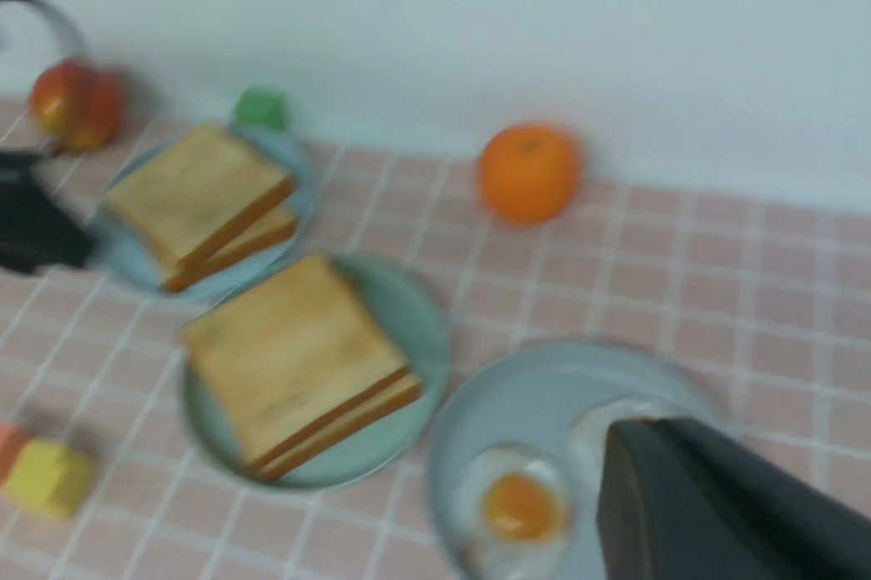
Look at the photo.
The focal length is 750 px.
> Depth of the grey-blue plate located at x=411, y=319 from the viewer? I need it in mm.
Approximately 548 millimeters.
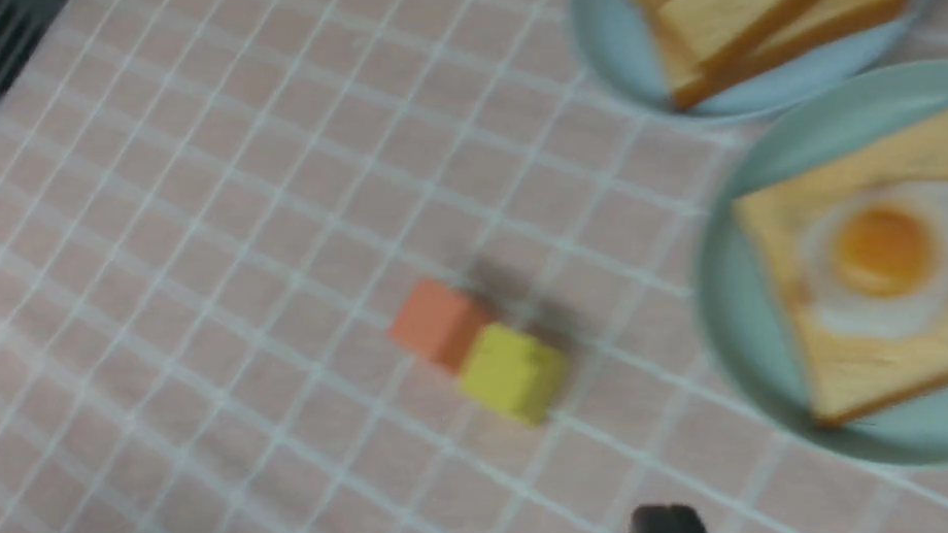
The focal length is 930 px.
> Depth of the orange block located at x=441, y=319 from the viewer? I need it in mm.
Approximately 462 millimeters.
